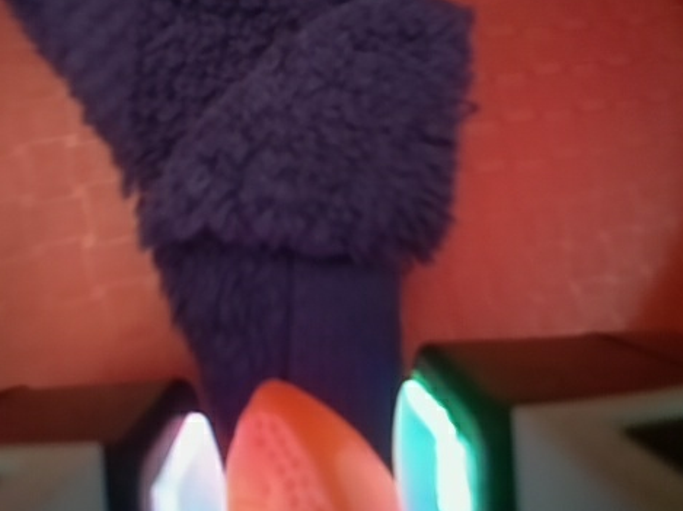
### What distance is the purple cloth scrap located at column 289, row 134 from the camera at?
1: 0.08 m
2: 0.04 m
1: 0.08 m

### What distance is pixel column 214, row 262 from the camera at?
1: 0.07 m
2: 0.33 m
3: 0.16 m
1: 0.07 m

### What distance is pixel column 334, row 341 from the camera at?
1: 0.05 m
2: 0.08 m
2: 0.08 m

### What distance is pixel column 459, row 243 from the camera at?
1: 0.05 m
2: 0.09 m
2: 0.09 m

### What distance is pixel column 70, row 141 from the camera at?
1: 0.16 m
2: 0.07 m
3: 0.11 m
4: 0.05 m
2: 0.07 m

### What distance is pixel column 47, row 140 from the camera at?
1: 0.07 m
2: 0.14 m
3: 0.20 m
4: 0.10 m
1: 0.07 m

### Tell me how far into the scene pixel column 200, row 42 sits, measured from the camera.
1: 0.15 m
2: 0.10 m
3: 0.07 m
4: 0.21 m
3: 0.07 m

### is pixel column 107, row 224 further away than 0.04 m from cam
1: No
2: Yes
2: Yes

